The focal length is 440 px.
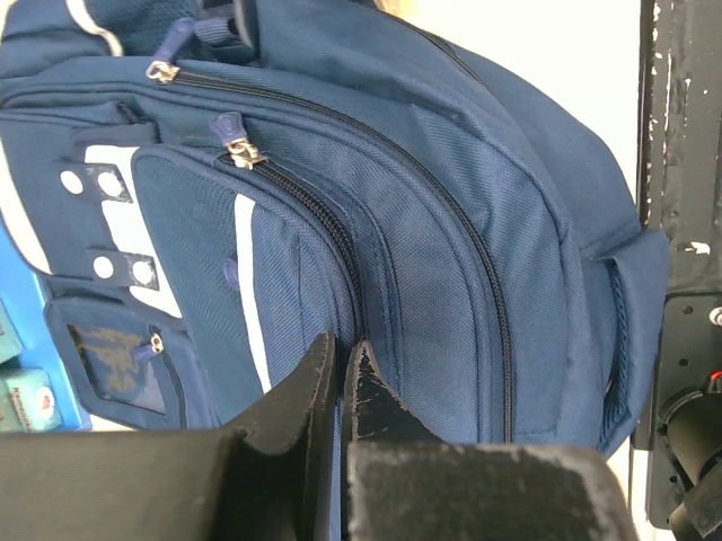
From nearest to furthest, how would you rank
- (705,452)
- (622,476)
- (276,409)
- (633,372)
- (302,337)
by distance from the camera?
1. (276,409)
2. (302,337)
3. (633,372)
4. (705,452)
5. (622,476)

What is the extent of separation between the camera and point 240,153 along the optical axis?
0.529 feet

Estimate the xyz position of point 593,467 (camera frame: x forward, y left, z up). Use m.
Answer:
(0.035, -0.018, -0.015)

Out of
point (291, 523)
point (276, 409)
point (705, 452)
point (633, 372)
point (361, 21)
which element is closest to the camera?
point (291, 523)

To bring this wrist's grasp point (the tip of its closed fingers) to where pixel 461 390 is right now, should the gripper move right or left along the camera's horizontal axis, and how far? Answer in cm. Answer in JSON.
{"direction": "right", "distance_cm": 4.4}

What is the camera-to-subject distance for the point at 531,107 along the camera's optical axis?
22.7cm

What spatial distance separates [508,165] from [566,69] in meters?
0.173

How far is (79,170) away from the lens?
24.2cm

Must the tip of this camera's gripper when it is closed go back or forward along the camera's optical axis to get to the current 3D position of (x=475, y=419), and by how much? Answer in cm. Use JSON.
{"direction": "forward", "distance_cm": 2.5}

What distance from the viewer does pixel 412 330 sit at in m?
0.166

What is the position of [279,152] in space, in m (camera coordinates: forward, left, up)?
(0.174, 0.035, 0.048)

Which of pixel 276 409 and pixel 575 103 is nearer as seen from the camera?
pixel 276 409

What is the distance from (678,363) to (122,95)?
1.296 ft

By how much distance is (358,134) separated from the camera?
0.164m

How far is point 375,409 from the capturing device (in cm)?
8.6

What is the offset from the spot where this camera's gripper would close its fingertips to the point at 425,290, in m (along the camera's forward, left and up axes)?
(0.016, -0.030, 0.018)

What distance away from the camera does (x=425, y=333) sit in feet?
0.546

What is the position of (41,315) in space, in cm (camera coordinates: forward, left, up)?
(44.0, 33.1, -4.1)

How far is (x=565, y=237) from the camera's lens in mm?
175

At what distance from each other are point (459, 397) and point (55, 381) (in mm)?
465

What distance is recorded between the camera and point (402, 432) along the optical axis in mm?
75

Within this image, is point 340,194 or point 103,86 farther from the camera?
point 103,86

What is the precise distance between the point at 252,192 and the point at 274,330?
51 mm

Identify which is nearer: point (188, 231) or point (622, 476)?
point (188, 231)

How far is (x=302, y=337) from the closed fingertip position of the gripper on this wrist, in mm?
18

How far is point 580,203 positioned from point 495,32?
144 mm

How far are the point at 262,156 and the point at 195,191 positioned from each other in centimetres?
2.9
